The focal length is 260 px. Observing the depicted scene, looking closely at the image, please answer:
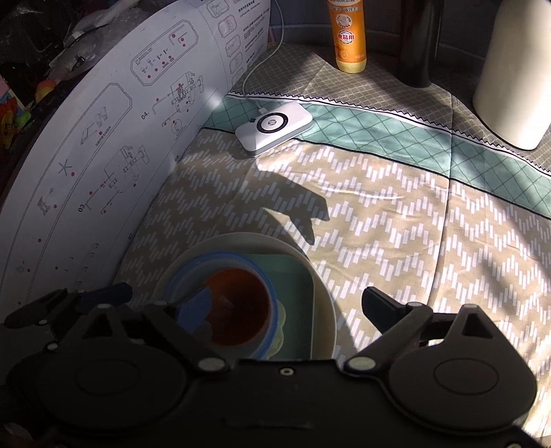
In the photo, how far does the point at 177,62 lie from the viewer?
0.271 metres

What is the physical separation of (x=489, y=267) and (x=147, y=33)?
479 millimetres

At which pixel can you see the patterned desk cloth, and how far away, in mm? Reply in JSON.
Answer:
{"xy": [396, 241], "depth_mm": 241}

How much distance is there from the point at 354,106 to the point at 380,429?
38.1 centimetres

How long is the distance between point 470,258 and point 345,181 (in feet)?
0.543

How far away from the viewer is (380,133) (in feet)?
1.007

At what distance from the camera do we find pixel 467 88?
0.327 meters

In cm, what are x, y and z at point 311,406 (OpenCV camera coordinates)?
(0.5, 3.7, 4.3)

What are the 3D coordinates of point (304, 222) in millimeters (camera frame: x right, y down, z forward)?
(20, -5, 271)

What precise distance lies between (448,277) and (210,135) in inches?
14.61

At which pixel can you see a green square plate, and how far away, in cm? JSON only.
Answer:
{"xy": [296, 276], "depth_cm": 22.9}

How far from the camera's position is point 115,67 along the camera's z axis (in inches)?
7.95

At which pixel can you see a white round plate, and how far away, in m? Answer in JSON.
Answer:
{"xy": [241, 240], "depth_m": 0.255}

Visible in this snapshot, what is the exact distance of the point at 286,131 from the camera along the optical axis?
31.6cm

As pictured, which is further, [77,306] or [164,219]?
[164,219]

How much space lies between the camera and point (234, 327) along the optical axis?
0.200 metres

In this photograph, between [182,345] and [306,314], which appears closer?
[182,345]

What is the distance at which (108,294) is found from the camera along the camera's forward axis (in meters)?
0.176

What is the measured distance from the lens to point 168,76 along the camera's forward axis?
271mm

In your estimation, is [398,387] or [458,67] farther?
[458,67]
